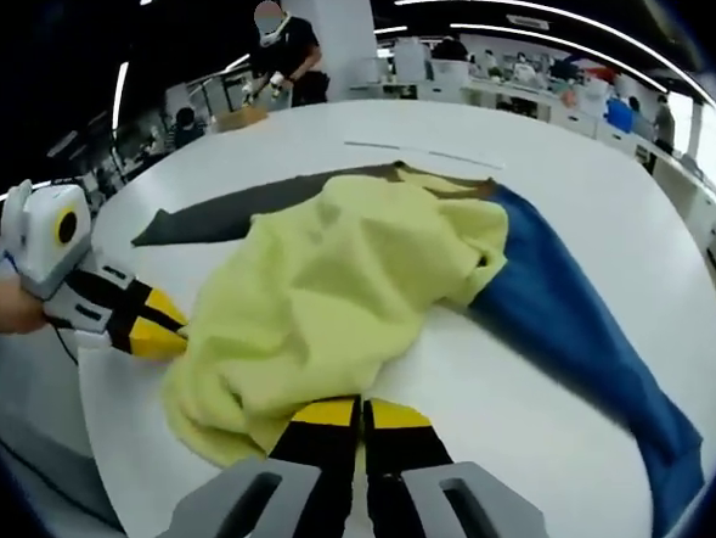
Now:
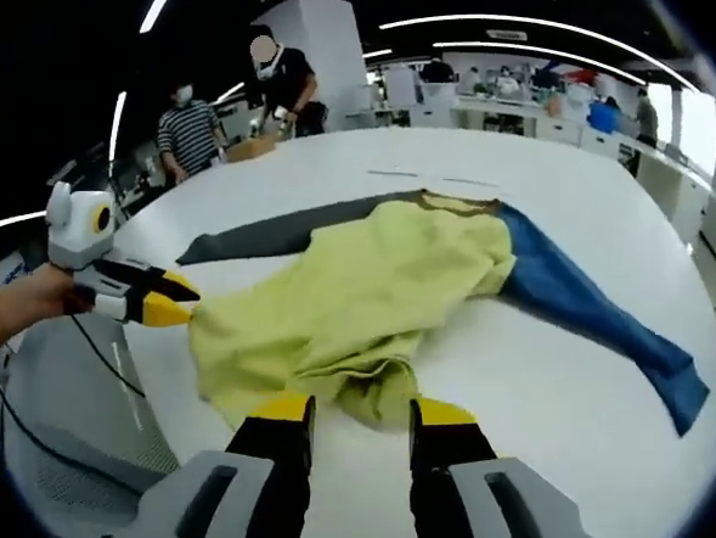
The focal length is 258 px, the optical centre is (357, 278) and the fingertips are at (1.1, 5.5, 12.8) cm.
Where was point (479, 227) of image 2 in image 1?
[463, 212]
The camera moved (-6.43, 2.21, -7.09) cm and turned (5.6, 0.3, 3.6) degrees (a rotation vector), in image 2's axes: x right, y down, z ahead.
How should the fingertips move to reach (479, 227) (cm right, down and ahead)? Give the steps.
In image 1: (463, 212)
Lens distortion: too large to triangulate
Depth by eye ≈ 27.8 cm
Right of the camera ≈ 14.5 cm
Down from the camera ≈ -6.1 cm
From the fingertips = (right, down, depth) − fingertips = (14.5, -6.1, 27.8) − (1.1, 5.5, 12.8) = (13.4, -11.6, 15.0) cm
Would closing now pinch that exact spot? no
